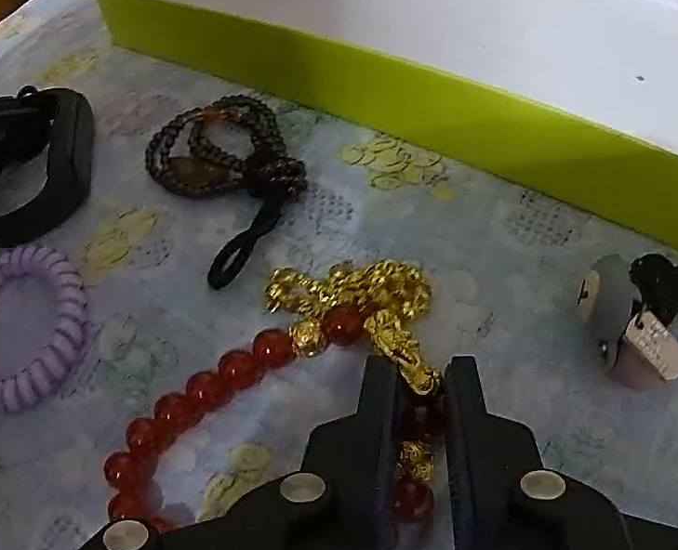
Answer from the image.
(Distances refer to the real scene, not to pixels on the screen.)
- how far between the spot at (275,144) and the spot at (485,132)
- 0.062 metres
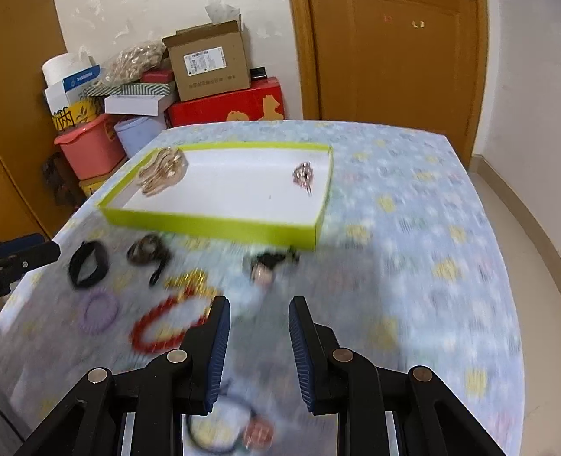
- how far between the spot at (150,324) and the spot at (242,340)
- 0.084 metres
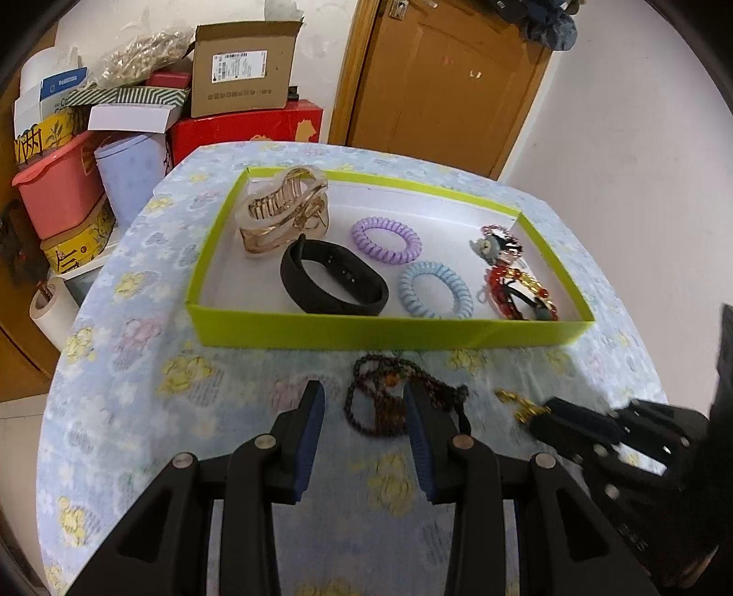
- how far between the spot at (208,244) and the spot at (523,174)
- 1.531 metres
